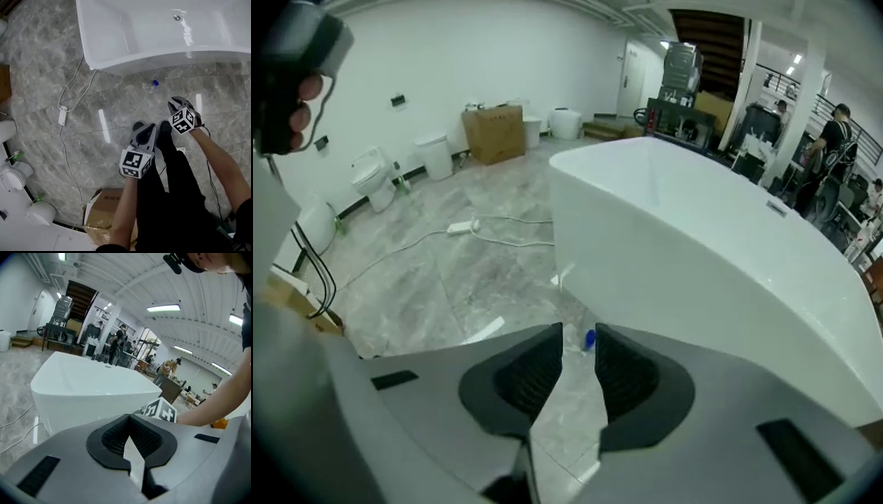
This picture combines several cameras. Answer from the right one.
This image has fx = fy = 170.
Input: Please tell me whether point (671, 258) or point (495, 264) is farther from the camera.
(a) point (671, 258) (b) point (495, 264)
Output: b
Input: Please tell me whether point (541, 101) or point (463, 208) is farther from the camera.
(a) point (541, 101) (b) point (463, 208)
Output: a
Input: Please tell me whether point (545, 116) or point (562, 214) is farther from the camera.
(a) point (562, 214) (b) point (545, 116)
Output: b
